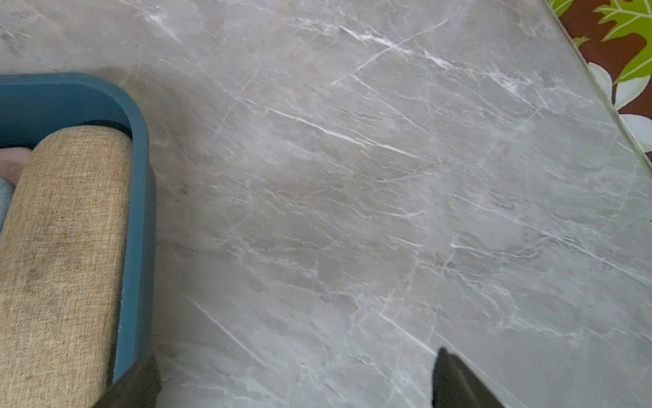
(1) From where this photo was taken, how far away is the point at x=411, y=328? [millimeters] Number only.
Solution: 246
(2) I'm trying to tell which is farther from the camera, the point at x=408, y=303 or the point at x=494, y=123.
Solution: point at x=494, y=123
(3) Quick sanity check: the point at x=243, y=388 more than 100mm out from the camera? Answer yes or no.
Solution: Yes.
(4) Where along the depth axis is the point at x=499, y=50, counting from the camera? [millimeters] Number only.
Solution: 340
(5) Depth of the point at x=556, y=308 from the viewer? [millimeters] Number only.
Solution: 263
(6) How much distance lies between the point at x=243, y=388 and the point at x=556, y=308, point to point? [millimeters] Number only.
Solution: 207
